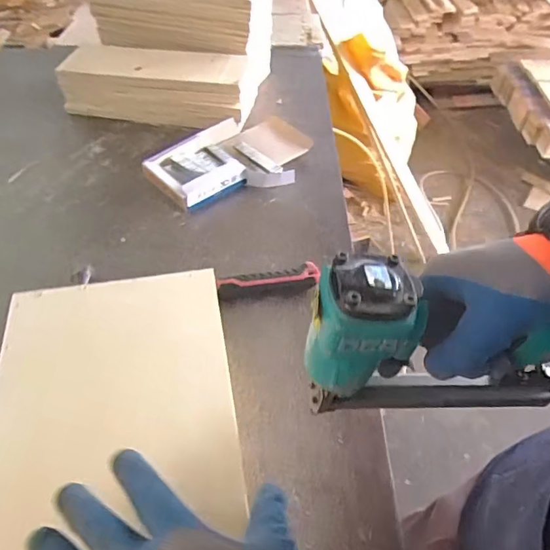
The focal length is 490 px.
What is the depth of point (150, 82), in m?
0.903
